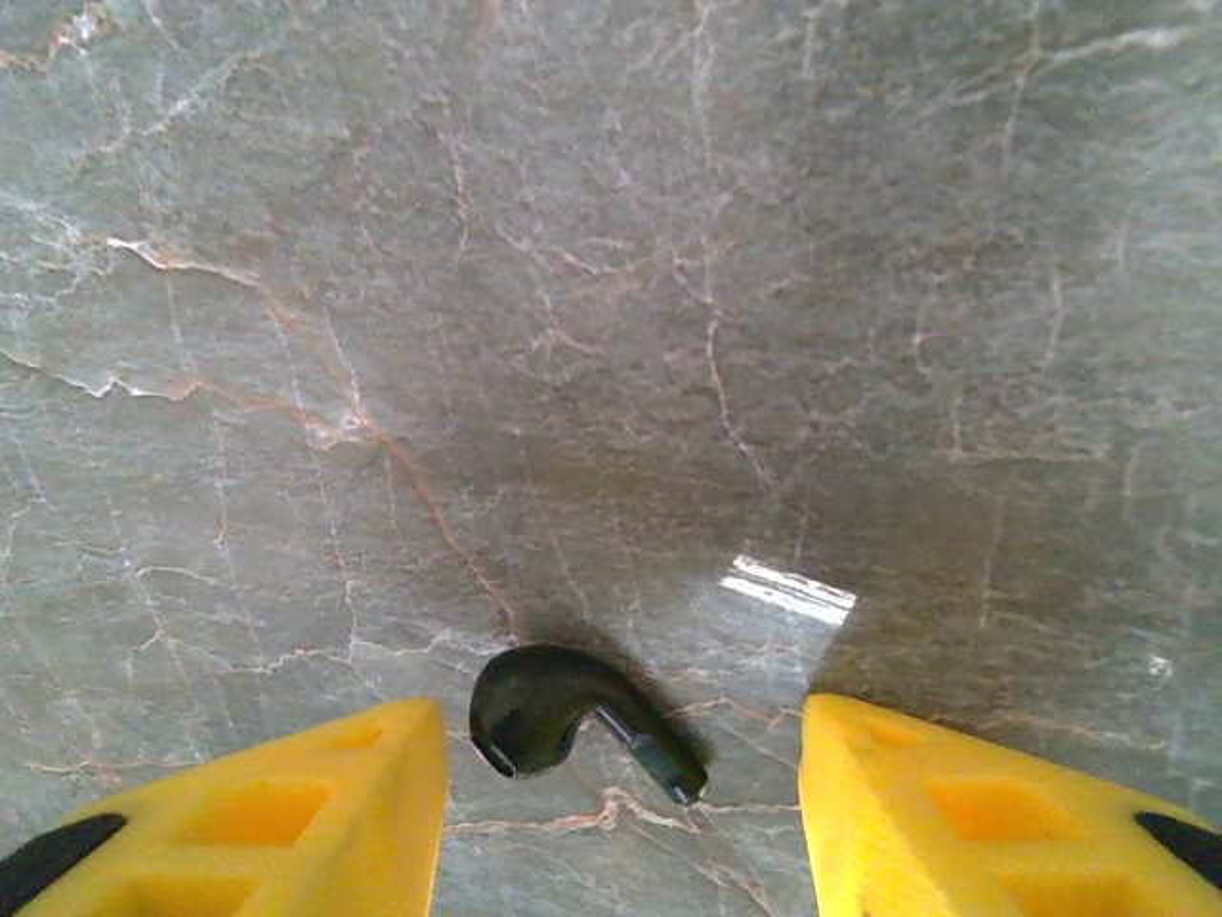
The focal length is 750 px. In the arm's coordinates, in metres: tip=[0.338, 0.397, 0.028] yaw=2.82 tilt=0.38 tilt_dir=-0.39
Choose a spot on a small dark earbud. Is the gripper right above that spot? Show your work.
Small dark earbud: at (537, 692)
Spot straight below the gripper: (634, 708)
Offset right in the picture: about -0.011 m
Offset up in the picture: about 0.004 m
Picture right, in the arm's axes = (cos(yaw), sin(yaw)) = (cos(2.82), sin(2.82)) = (-0.949, 0.316)
Picture up, in the arm's axes = (-sin(yaw), cos(yaw)) = (-0.316, -0.949)
Move = offset right * picture right + offset up * picture up = -0.011 * (-0.949, 0.316) + 0.004 * (-0.316, -0.949) = (0.009, -0.007) m
Goal = tip + move = (0.338, 0.397) + (0.009, -0.007) = (0.347, 0.390) m
Length of the move = sqrt(0.009^2 + (-0.007)^2) = 0.011 m
Lined up (within 0.02 m)? 0.011 < 0.02, so yes
